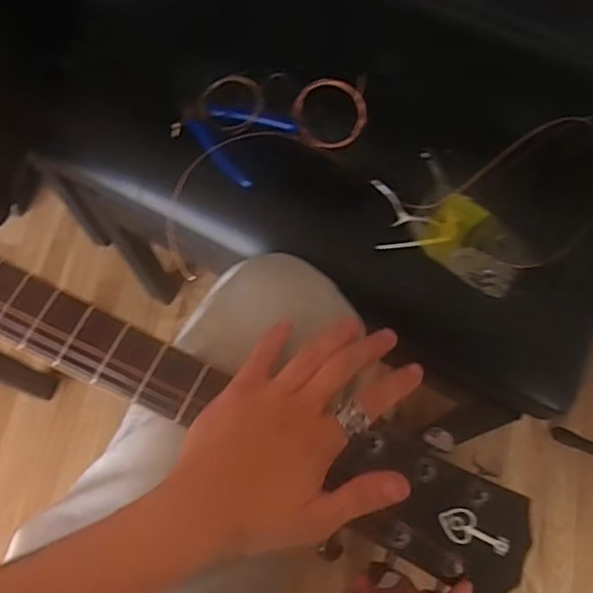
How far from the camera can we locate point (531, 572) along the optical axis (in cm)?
89.3

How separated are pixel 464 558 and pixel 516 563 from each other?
0.129ft

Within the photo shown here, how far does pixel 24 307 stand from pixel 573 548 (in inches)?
33.47

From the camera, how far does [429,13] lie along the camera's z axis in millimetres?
598

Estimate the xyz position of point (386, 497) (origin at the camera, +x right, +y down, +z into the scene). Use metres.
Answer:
(0.051, 0.114, 0.342)

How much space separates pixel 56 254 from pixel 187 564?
33.52 inches

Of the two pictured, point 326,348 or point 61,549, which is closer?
point 61,549

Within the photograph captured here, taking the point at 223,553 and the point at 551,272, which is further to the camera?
the point at 551,272

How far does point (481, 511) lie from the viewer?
16.00 inches

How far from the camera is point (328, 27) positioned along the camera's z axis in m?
0.598

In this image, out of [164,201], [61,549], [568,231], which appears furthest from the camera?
[164,201]

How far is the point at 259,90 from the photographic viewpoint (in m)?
0.557

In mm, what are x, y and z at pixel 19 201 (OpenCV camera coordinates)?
(-505, -173, 1096)

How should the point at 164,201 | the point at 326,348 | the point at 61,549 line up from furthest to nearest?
1. the point at 164,201
2. the point at 326,348
3. the point at 61,549

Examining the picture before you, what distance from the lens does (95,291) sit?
1035mm

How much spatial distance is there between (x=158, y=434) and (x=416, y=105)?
0.408m

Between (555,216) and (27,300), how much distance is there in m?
0.404

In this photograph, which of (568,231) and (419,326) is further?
(419,326)

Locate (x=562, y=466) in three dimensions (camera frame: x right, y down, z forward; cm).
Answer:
(41.2, 26.4, 93.3)

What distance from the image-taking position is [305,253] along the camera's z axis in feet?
1.891

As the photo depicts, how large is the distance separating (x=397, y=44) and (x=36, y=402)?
77.1cm

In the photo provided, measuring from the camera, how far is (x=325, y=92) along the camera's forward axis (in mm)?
589

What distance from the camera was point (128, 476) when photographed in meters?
0.403
